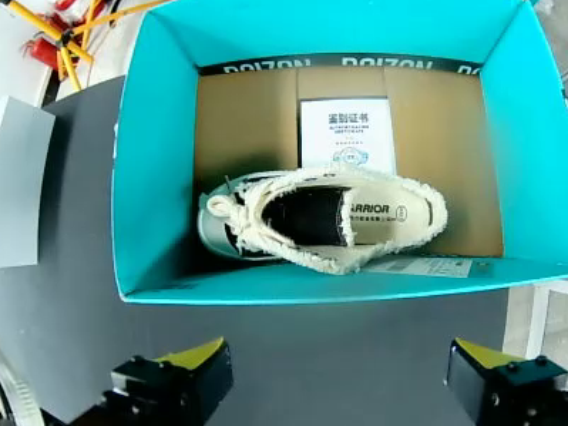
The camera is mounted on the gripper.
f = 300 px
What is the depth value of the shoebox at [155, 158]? 29.0 cm
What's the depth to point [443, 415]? 29.7 cm
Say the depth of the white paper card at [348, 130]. 34.9 cm
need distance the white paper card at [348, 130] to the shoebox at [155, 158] 22.2 cm
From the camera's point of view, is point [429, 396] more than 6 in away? yes
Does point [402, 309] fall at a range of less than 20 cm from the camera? no
